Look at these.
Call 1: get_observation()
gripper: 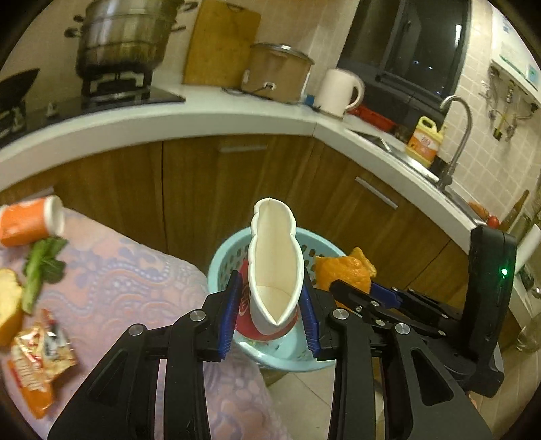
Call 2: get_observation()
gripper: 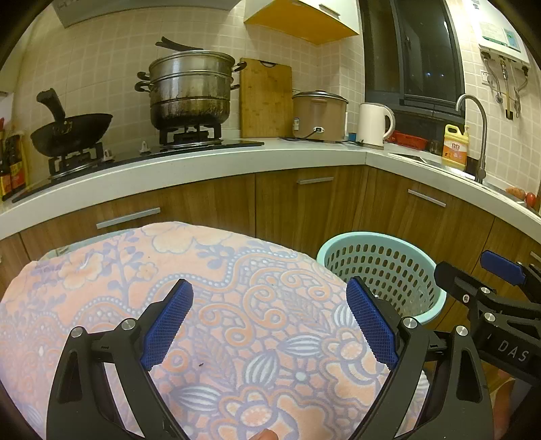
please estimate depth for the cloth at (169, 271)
About 9 inches.
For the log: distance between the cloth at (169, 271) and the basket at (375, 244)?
About 17 inches.
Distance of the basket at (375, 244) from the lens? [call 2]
About 18 inches.
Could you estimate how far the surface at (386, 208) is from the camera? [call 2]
About 26 inches.
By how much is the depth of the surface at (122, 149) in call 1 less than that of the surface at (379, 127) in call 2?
23 inches.
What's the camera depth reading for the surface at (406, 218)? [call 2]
About 24 inches.
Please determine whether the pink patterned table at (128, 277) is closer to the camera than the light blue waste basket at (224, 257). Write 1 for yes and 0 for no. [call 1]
1
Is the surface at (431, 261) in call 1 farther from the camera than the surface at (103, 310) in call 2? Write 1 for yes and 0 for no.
1
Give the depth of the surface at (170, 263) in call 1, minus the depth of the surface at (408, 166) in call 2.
-13 inches.
